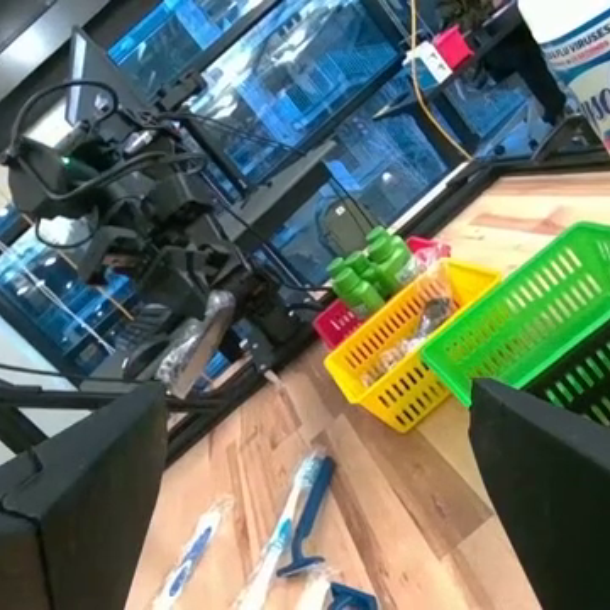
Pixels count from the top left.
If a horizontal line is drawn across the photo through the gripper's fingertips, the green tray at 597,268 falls above it.
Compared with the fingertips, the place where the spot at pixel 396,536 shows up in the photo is lower.
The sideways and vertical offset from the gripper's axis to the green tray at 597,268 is 222 mm to the right and 58 mm down.
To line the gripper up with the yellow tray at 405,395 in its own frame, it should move 90 mm to the right and 161 mm down.
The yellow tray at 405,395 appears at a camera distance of 430 mm.
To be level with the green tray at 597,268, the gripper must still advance 286 mm.
